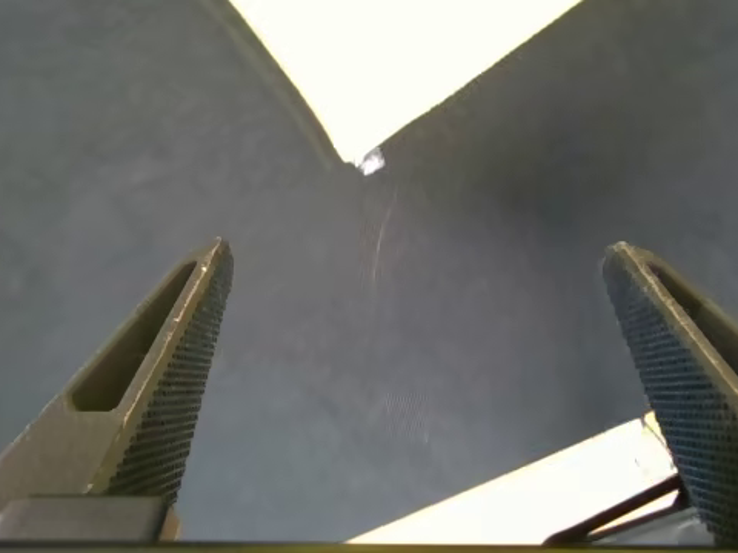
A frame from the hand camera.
### In this picture, how far from the camera is the surface at (446,343) in centimetres?
26.9 cm

### I need to know which is nearer the camera, the surface at (85,395) or the surface at (374,249).
the surface at (85,395)

### Quick one: depth of the surface at (440,145) in centimetres?
21.2 cm

### Is the surface at (346,475) at less than 58 cm from the camera? Write 1 for yes and 0 for no.
1

### The surface at (709,275) is how far from the camera in centimetres?
23.8 cm

